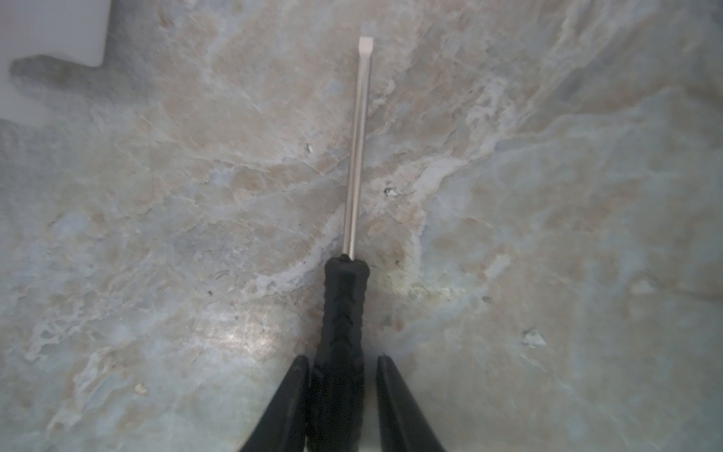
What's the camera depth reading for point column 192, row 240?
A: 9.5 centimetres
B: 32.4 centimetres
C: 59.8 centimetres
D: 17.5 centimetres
A
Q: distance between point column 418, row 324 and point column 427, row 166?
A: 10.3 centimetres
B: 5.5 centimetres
B
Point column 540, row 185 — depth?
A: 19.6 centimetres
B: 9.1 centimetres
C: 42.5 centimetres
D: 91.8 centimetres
B
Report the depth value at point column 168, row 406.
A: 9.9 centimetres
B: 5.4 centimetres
A
